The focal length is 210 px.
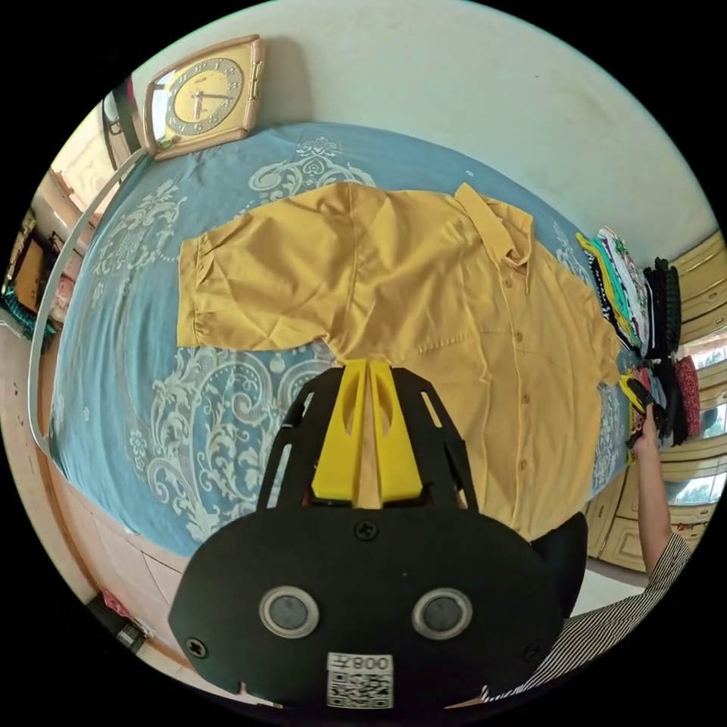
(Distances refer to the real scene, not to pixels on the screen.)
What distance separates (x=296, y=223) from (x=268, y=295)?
14.1 cm

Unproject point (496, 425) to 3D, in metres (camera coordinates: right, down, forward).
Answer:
(0.209, 0.088, 0.301)

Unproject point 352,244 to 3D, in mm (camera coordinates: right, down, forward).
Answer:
(-23, -198, 299)

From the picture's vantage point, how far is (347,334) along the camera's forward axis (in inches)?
10.78

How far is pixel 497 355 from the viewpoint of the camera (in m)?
0.319

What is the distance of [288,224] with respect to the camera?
29.0 cm

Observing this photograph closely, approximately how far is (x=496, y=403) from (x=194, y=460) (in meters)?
0.466

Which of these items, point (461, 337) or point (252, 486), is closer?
point (252, 486)

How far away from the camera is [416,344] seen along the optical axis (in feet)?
0.966

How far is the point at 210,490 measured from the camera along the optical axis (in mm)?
219

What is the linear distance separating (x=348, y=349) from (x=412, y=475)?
217 mm

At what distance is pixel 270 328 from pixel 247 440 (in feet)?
0.495

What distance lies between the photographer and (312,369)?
27.4 centimetres

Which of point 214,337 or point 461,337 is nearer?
point 214,337

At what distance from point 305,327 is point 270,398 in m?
0.103

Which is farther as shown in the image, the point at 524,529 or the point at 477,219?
the point at 477,219

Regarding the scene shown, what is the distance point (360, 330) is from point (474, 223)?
35.9cm

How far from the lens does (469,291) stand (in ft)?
1.067

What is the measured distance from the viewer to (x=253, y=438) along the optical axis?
0.802ft

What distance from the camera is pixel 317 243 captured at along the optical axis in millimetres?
288

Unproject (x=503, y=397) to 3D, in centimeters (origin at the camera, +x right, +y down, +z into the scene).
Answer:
(22.8, 4.3, 31.2)

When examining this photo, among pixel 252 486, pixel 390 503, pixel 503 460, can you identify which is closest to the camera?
pixel 390 503

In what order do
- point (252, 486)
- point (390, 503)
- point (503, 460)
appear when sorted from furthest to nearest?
point (503, 460), point (252, 486), point (390, 503)
